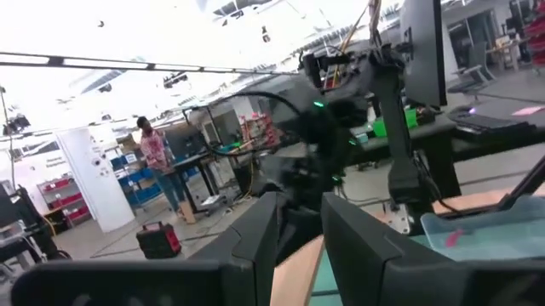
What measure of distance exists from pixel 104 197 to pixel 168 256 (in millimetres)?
2359

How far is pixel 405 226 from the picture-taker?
0.648m

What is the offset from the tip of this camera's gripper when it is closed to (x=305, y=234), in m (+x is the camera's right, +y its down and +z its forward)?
(0.028, 0.081, 0.240)

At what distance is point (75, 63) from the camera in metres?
2.875

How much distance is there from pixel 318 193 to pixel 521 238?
17.05 inches

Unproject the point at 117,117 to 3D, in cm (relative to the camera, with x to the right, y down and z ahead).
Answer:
(-275.8, -66.8, 481.2)

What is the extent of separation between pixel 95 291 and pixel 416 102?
129.4cm

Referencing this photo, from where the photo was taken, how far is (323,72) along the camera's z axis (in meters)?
1.075

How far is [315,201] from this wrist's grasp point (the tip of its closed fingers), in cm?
24.9

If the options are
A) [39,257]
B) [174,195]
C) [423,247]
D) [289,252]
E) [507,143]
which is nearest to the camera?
[423,247]

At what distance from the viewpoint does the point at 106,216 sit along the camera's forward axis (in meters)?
4.748

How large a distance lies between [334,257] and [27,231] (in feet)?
11.423

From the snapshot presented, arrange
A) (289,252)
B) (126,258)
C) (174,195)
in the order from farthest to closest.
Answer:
1. (174,195)
2. (126,258)
3. (289,252)

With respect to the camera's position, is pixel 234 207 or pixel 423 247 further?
pixel 234 207

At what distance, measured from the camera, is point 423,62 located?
916 millimetres

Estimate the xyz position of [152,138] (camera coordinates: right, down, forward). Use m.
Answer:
(-1.716, -0.235, 3.863)

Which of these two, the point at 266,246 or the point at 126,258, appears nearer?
the point at 266,246

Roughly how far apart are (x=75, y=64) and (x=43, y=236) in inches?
70.57

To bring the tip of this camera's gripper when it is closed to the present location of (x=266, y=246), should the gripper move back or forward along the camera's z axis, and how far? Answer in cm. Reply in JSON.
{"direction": "back", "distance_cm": 3.7}

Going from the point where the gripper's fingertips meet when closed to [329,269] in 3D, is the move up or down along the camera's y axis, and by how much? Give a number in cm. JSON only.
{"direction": "down", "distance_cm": 23.8}

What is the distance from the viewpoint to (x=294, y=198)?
0.348m

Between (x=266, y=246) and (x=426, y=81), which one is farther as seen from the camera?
(x=426, y=81)

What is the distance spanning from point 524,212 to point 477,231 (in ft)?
0.279

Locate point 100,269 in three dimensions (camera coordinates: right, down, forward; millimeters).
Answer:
(-23, 15, 36)

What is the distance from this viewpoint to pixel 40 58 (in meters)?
2.557

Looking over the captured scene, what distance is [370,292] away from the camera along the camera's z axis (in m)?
0.065

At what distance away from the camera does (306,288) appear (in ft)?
1.217
